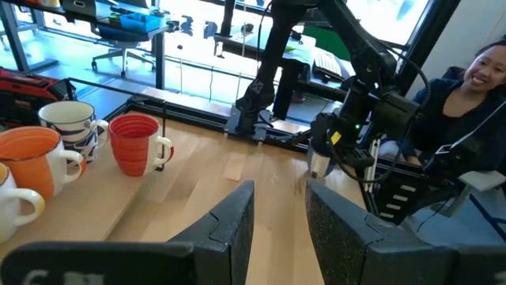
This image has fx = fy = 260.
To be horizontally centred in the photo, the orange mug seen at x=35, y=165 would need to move right.
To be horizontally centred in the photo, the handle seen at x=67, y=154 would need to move right.
